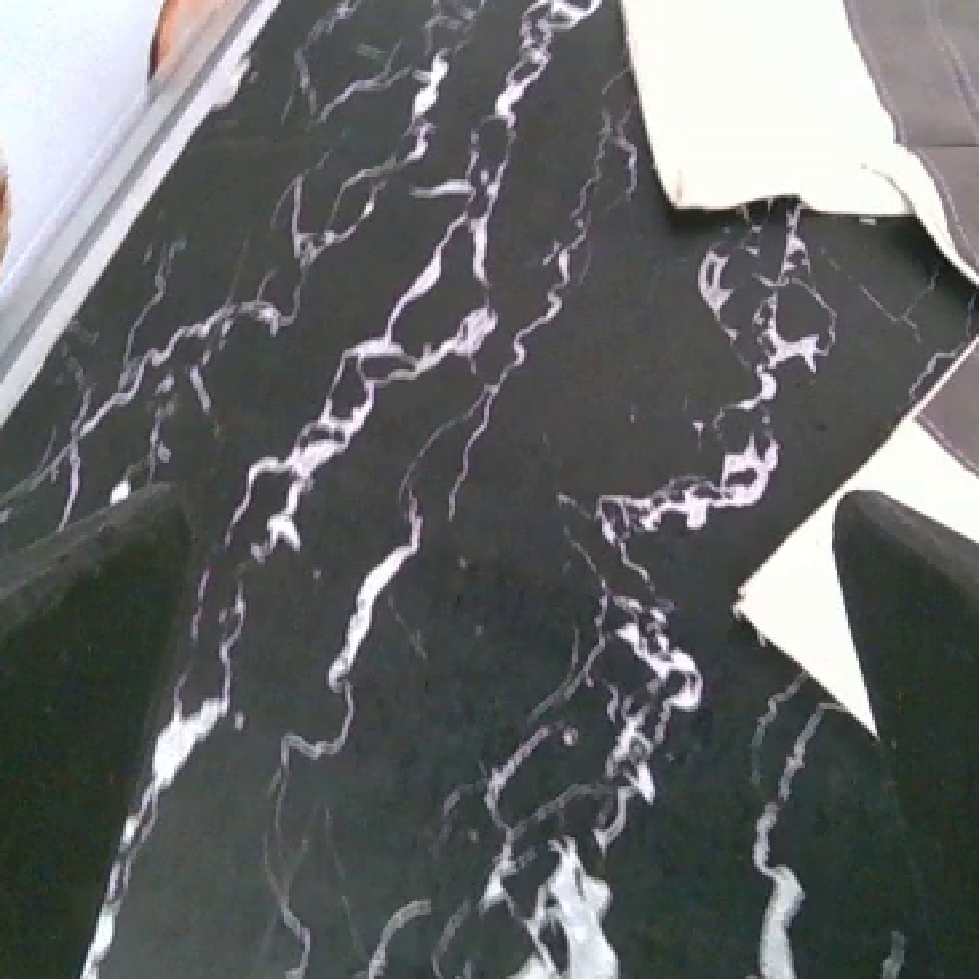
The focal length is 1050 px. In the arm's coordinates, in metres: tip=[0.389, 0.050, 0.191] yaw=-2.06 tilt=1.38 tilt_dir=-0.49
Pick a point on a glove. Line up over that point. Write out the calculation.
Glove: pixel (969, 92)
Going straight down, the gripper lands at: (513, 747)
Gap right in the picture: about 0.176 m
Gap up in the picture: about 0.242 m
Picture right, in the arm's axes = (cos(yaw), sin(yaw)) = (cos(-2.06), sin(-2.06)) = (-0.470, -0.883)
Picture up, in the arm's axes = (-sin(yaw), cos(yaw)) = (0.883, -0.470)
Move = gap right * picture right + gap up * picture up = 0.176 * (-0.470, -0.883) + 0.242 * (0.883, -0.470) = (0.131, -0.269) m
Target = tip + move = (0.389, 0.050) + (0.131, -0.269) = (0.520, -0.219) m
Distance to move = sqrt(0.131^2 + (-0.269)^2) = 0.299 m
Lined up to begin with (within 0.02 m)? 0.299 >= 0.02, so no
